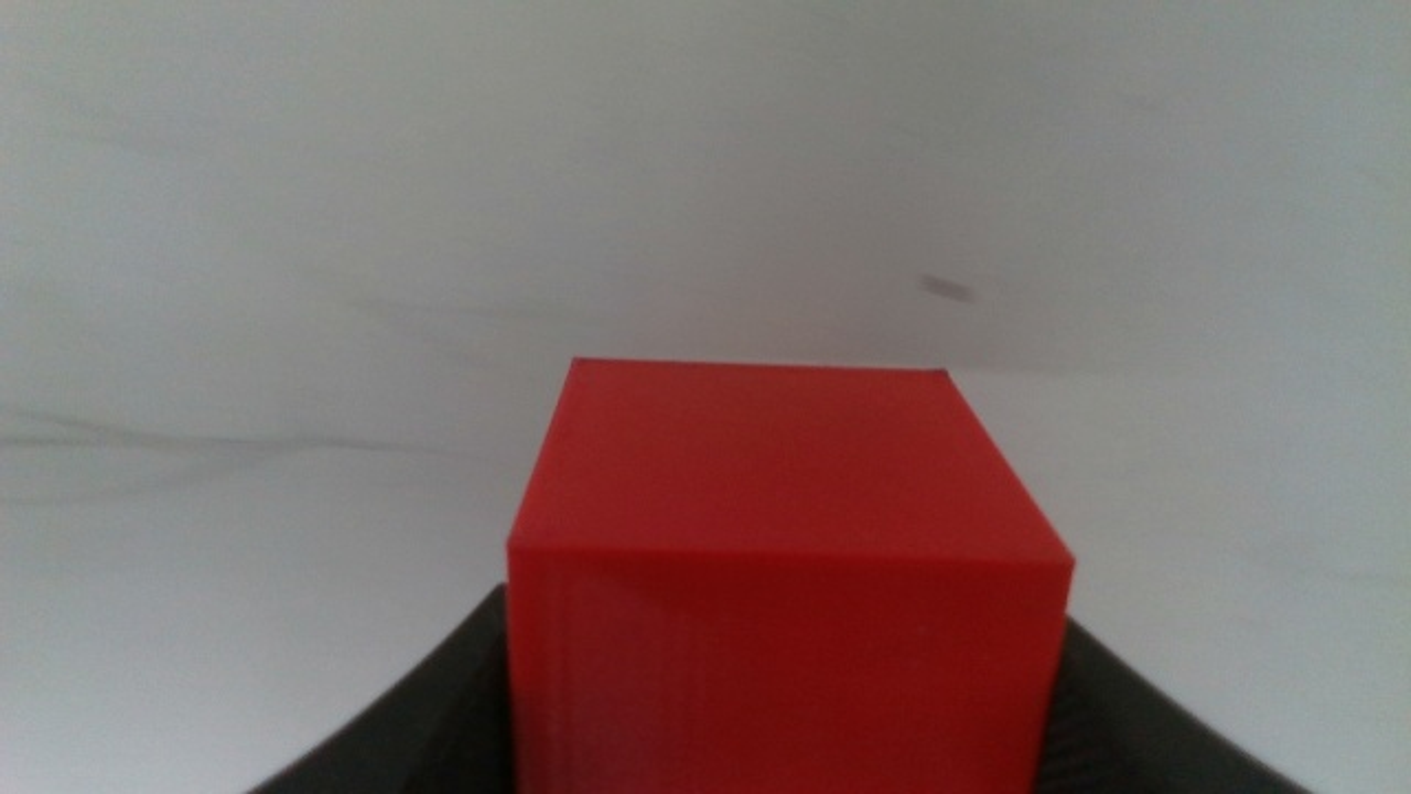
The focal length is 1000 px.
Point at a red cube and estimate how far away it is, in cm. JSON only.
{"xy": [790, 561], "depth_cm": 9.4}
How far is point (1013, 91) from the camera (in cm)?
16.4
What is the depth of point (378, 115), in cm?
16.7
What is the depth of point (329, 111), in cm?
16.7
